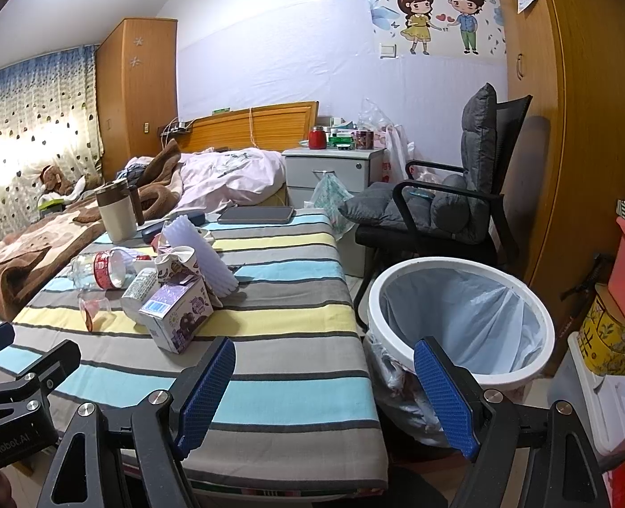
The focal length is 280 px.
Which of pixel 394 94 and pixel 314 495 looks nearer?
pixel 314 495

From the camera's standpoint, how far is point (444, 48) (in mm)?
1008

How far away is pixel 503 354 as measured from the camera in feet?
1.01

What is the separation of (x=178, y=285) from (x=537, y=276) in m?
0.81

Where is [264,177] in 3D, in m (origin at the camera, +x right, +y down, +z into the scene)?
(-0.212, -0.342, 1.185)

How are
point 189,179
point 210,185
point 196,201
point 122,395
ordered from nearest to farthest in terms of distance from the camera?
point 122,395 < point 196,201 < point 210,185 < point 189,179

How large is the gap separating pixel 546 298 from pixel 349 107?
1.34 metres

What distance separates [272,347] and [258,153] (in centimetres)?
119.3

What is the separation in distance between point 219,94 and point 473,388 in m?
2.25

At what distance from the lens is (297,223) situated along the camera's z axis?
54.3 centimetres

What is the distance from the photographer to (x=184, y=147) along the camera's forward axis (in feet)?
6.49

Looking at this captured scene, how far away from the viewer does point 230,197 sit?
3.442ft

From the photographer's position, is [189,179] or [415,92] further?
[189,179]

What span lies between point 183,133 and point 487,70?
6.966 feet

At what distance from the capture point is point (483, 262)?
0.66 meters

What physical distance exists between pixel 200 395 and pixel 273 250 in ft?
1.21

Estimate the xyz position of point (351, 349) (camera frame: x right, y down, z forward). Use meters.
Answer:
(0.036, 0.089, 0.244)

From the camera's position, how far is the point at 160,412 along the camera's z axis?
0.06m

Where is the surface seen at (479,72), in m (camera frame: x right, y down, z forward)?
(0.829, -0.941, 0.976)

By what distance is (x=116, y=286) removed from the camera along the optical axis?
34.1 cm

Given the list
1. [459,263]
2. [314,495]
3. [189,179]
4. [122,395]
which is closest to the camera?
[314,495]

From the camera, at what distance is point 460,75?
1.04 metres

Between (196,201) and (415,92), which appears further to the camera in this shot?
(415,92)
